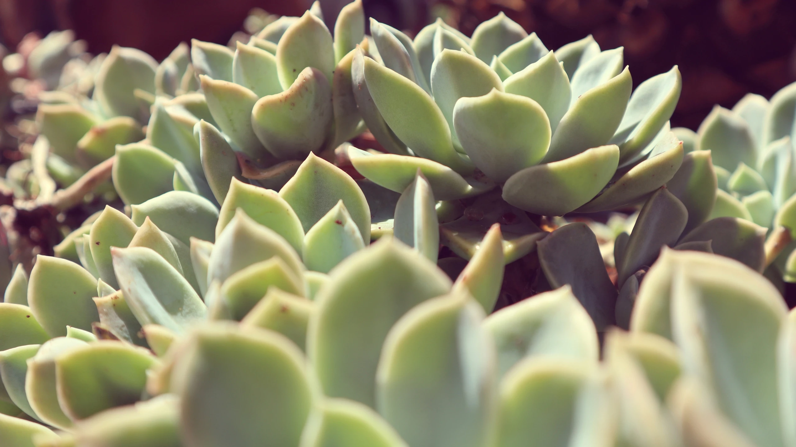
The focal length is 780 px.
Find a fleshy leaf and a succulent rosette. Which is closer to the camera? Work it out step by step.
Fleshy leaf: pixel (369, 303), depth ≈ 16.1 cm
Succulent rosette: pixel (514, 119), depth ≈ 20.6 cm
Comparison: 16.1 < 20.6
Closer: fleshy leaf
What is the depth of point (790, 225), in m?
0.27
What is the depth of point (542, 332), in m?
0.17
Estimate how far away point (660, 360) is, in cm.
14.4
